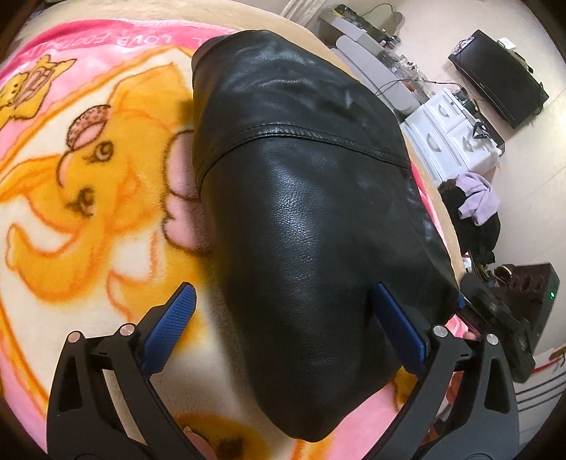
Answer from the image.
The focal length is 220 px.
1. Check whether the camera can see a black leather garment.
Yes
